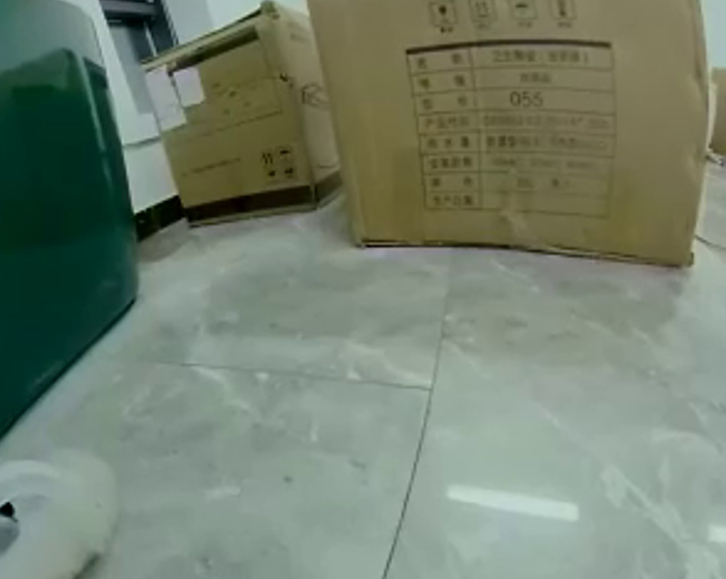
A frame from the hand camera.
The point at (x=358, y=127) appears at a camera distance of 63 centimetres.
The Euclidean distance from the point at (x=26, y=553) to the point at (x=135, y=102) measures 151 centimetres.
Straight-line distance, the point at (x=177, y=468) to the point at (x=514, y=414): 28 centimetres.
Looking through the camera, the point at (x=177, y=468) is about 26 centimetres away.
The direct distance between the point at (x=358, y=127) and the point at (x=278, y=142) works out to 47 centimetres.
